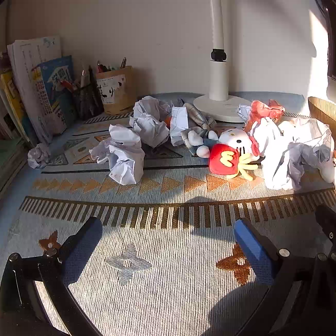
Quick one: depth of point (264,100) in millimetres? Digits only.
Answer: 374
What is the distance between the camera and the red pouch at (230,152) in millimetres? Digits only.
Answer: 173
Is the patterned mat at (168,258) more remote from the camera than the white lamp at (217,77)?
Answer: No.
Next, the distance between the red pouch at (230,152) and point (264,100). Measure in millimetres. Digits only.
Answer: 344
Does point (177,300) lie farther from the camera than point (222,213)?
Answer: No.
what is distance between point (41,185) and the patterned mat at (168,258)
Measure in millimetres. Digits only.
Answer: 245
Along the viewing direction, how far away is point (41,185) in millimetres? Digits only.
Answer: 211
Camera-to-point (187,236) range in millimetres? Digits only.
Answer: 137
